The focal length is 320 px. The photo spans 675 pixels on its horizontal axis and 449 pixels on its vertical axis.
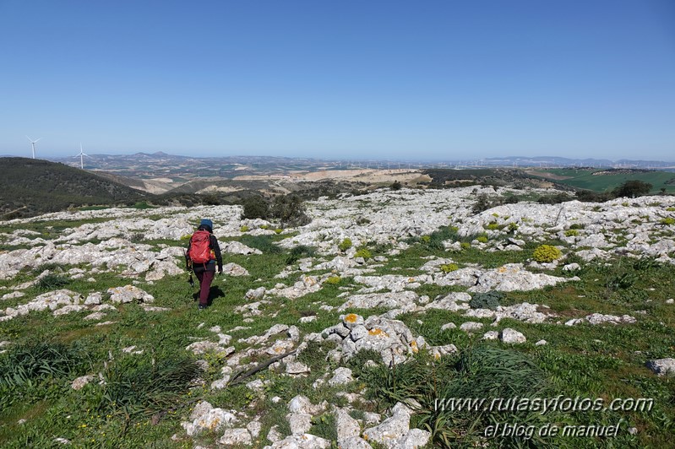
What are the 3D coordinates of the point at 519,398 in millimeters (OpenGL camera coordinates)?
(2856, -2743, -5035)

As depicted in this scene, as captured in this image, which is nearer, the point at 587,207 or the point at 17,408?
the point at 17,408

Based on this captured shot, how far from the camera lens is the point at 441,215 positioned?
30234 mm

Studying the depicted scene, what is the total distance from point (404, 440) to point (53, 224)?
4231 cm

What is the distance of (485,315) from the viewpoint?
9383 mm

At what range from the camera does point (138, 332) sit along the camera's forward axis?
9164 millimetres

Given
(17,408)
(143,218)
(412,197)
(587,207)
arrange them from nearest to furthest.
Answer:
(17,408)
(587,207)
(143,218)
(412,197)

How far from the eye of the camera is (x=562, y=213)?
71.7 ft

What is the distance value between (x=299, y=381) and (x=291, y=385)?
0.21m

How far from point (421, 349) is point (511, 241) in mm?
14275

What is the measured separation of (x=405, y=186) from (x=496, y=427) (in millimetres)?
76465

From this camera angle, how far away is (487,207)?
31.2 meters

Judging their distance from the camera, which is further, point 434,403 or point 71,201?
point 71,201

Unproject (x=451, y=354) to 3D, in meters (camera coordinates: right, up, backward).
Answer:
(2.34, -2.68, -6.58)

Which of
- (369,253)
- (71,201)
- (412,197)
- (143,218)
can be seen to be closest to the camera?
(369,253)

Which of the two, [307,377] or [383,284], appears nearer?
[307,377]

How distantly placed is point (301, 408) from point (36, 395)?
5085mm

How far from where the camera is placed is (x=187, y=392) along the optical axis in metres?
6.13

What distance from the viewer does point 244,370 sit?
691cm

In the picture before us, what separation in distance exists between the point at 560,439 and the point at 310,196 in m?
66.5

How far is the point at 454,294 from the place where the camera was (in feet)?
35.3

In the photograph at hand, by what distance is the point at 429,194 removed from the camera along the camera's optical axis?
189ft

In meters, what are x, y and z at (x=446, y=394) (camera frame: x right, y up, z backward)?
(1.78, -2.78, -5.23)
